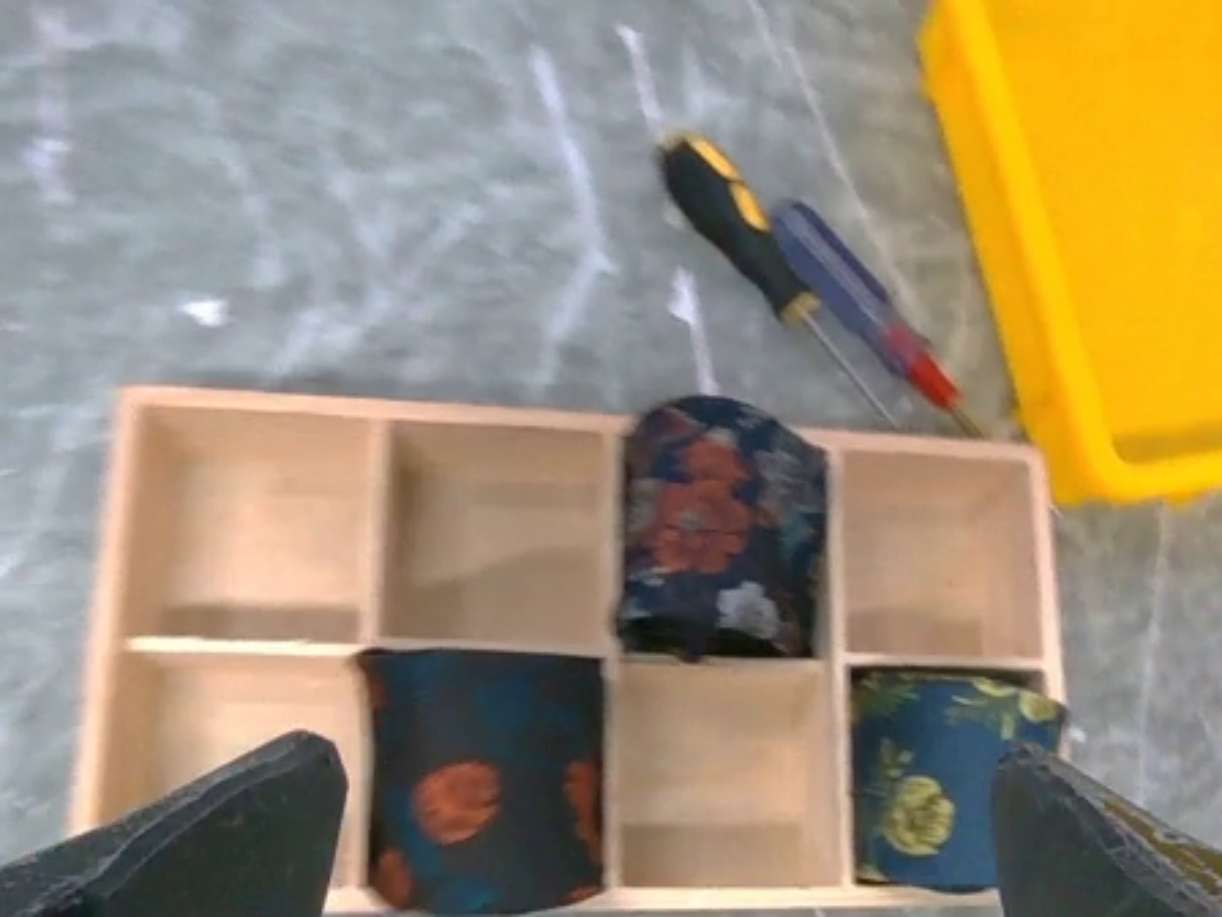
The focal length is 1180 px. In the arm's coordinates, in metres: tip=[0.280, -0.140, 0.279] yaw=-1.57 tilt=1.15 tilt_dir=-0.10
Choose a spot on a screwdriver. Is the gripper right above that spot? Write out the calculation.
Screwdriver: pixel (707, 189)
Spot straight below the gripper: (542, 844)
Error right in the image ≈ 0.056 m
Error up in the image ≈ 0.255 m
Image right, in the arm's axes = (cos(yaw), sin(yaw)) = (cos(-1.57), sin(-1.57)) = (0.001, -1.000)
Image up, in the arm's axes = (-sin(yaw), cos(yaw)) = (1.000, 0.001)
Move = error right * image right + error up * image up = 0.056 * (0.001, -1.000) + 0.255 * (1.000, 0.001) = (0.255, -0.056) m
Target = tip + move = (0.280, -0.140) + (0.255, -0.056) = (0.535, -0.196) m
Distance to move = sqrt(0.255^2 + (-0.056)^2) = 0.261 m
Lined up (within 0.02 m)? 0.261 >= 0.02, so no
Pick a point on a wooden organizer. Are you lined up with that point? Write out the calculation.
Wooden organizer: pixel (331, 528)
Spot straight below the gripper: (542, 844)
Error right in the image ≈ -0.073 m
Error up in the image ≈ 0.114 m
Image right, in the arm's axes = (cos(yaw), sin(yaw)) = (cos(-1.57), sin(-1.57)) = (0.001, -1.000)
Image up, in the arm's axes = (-sin(yaw), cos(yaw)) = (1.000, 0.001)
Move = error right * image right + error up * image up = -0.073 * (0.001, -1.000) + 0.114 * (1.000, 0.001) = (0.114, 0.073) m
Target = tip + move = (0.280, -0.140) + (0.114, 0.073) = (0.394, -0.067) m
Distance to move = sqrt(0.114^2 + 0.073^2) = 0.135 m
Lined up (within 0.02 m)? 0.135 >= 0.02, so no
